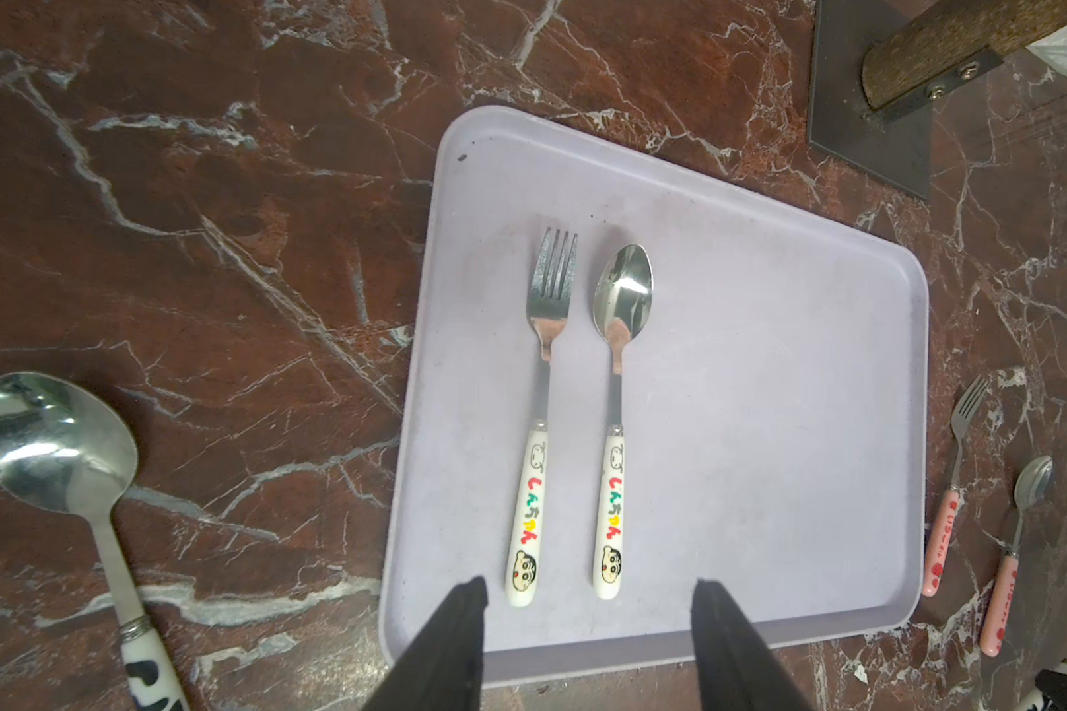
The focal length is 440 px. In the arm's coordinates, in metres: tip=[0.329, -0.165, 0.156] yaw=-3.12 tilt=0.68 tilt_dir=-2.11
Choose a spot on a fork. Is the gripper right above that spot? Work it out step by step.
Fork: pixel (539, 426)
Spot straight below the gripper: (475, 487)
Gap right in the picture ≈ 0.032 m
Gap up in the picture ≈ 0.028 m
Picture right, in the arm's axes = (cos(yaw), sin(yaw)) = (cos(-3.12), sin(-3.12)) = (-1.000, -0.022)
Picture up, in the arm's axes = (-sin(yaw), cos(yaw)) = (0.022, -1.000)
Move = gap right × picture right + gap up × picture up = 0.032 × (-1.000, -0.022) + 0.028 × (0.022, -1.000) = (-0.031, -0.029) m
Goal = tip + move = (0.329, -0.165) + (-0.031, -0.029) = (0.298, -0.194) m
Distance to move = √((-0.031)² + (-0.029)²) = 0.042 m
Lined up (within 0.02 m)? 0.042 ≥ 0.02, so no
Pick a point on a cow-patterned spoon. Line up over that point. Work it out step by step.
Cow-patterned spoon: pixel (59, 434)
Spot straight below the gripper: (475, 487)
Gap right in the picture ≈ -0.145 m
Gap up in the picture ≈ 0.030 m
Picture right, in the arm's axes = (cos(yaw), sin(yaw)) = (cos(-3.12), sin(-3.12)) = (-1.000, -0.022)
Picture up, in the arm's axes = (-sin(yaw), cos(yaw)) = (0.022, -1.000)
Move = gap right × picture right + gap up × picture up = -0.145 × (-1.000, -0.022) + 0.030 × (0.022, -1.000) = (0.146, -0.027) m
Goal = tip + move = (0.329, -0.165) + (0.146, -0.027) = (0.475, -0.192) m
Distance to move = √(0.146² + (-0.027)²) = 0.148 m
Lined up before moving (within 0.02 m)? 0.148 ≥ 0.02, so no
